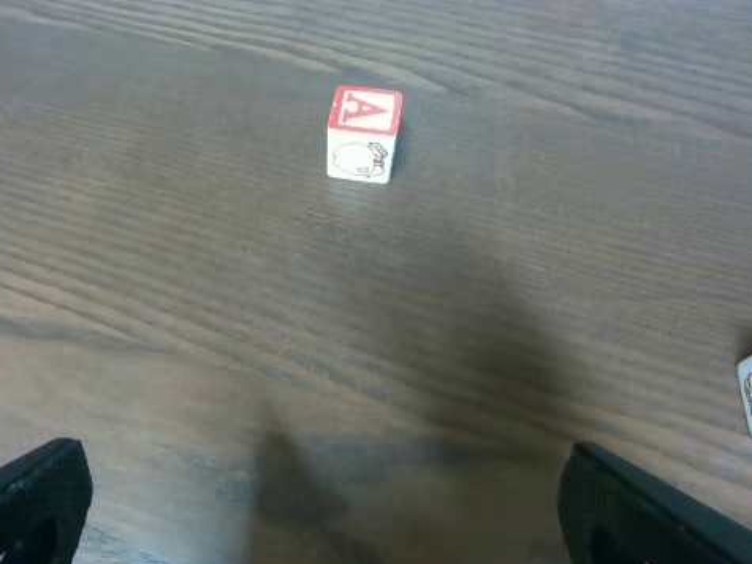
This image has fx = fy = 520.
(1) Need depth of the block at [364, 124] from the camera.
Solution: About 22.4 cm.
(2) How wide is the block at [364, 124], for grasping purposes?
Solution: About 3.0 cm.
